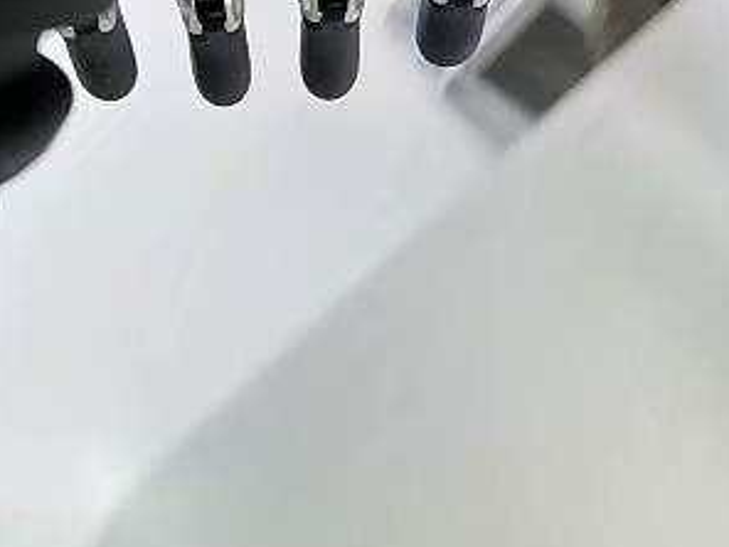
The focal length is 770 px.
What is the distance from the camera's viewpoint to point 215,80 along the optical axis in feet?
0.612

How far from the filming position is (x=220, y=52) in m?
0.168

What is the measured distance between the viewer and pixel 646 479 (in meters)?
0.283

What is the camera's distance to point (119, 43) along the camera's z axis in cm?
18.0

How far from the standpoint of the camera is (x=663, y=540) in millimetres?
262

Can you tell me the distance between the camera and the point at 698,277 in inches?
13.01

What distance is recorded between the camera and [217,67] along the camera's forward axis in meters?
0.179
